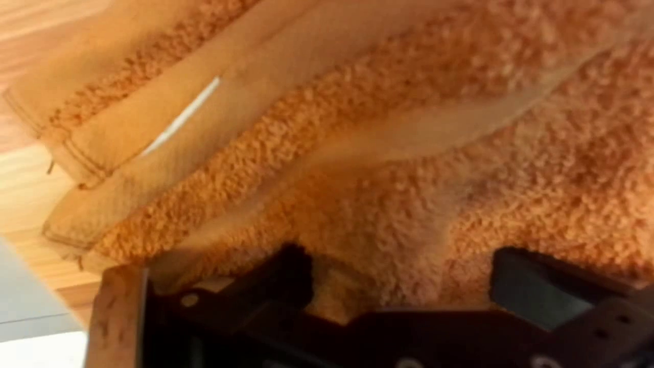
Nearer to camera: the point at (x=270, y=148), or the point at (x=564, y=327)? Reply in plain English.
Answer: I'd say the point at (x=564, y=327).
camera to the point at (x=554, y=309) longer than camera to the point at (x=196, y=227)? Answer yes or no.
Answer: No
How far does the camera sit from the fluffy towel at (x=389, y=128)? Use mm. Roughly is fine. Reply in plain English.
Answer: Maybe 103 millimetres.
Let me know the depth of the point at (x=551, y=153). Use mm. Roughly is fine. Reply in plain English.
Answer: Roughly 103 millimetres from the viewpoint.
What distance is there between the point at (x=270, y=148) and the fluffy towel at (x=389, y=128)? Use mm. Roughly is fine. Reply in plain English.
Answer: Around 35 millimetres, point to point.
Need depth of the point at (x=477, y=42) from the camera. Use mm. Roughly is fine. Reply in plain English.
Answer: I'd estimate 92 millimetres.
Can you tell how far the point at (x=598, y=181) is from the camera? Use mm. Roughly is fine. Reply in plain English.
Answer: 104 millimetres or so.
